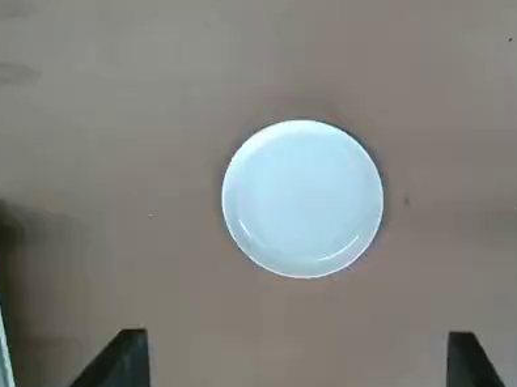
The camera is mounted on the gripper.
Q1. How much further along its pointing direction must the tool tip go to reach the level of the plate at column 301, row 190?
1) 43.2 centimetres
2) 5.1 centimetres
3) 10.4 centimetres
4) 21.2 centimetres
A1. 1

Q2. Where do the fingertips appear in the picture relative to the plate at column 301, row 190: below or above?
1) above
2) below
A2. 2

